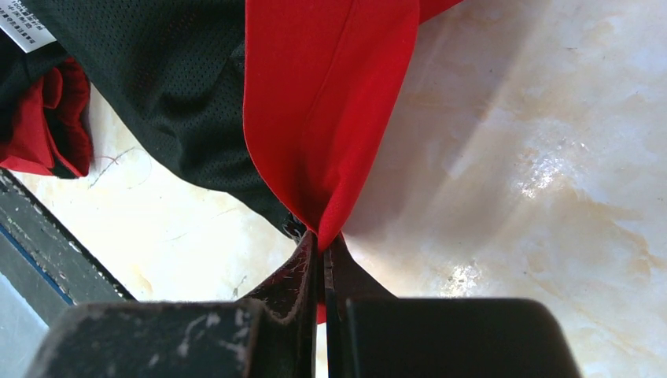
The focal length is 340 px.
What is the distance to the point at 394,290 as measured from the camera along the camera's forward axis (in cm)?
19.3

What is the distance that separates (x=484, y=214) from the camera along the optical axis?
6.52 inches

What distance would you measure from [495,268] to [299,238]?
105 mm

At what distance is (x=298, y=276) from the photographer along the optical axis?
0.305 feet

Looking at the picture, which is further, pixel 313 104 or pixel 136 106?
pixel 136 106

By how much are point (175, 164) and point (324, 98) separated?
3.88 inches

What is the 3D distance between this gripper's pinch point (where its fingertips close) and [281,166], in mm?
37

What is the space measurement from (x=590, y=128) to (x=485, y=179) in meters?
0.046

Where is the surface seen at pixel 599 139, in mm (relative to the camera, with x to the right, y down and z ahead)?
(112, -22, 141)

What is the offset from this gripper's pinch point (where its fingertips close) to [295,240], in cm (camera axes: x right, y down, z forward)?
(-2.0, 1.0, 6.1)

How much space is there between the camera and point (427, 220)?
17.8 centimetres

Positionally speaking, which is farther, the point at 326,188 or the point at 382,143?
the point at 382,143

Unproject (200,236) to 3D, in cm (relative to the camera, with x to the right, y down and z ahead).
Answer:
(-9.8, 3.3, 25.0)

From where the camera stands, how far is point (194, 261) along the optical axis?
0.846ft

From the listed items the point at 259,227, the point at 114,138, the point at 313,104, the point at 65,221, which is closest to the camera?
the point at 313,104

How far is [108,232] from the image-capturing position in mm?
297

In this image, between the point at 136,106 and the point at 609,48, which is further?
the point at 136,106

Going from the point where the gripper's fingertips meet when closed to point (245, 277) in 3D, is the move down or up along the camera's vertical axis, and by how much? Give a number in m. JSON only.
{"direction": "down", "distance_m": 0.040}

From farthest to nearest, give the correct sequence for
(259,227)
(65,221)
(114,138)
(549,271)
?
(65,221) → (114,138) → (259,227) → (549,271)

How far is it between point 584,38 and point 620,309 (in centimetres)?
11.8

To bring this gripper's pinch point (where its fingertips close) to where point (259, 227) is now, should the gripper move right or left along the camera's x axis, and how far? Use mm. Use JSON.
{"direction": "left", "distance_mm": 45}

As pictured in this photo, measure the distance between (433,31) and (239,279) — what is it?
19.8cm

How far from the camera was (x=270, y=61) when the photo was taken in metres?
0.113

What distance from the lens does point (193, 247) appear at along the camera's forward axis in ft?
0.840

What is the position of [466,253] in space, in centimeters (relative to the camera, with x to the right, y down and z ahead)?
(6.8, 3.1, 17.3)

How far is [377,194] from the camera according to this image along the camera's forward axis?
187 millimetres
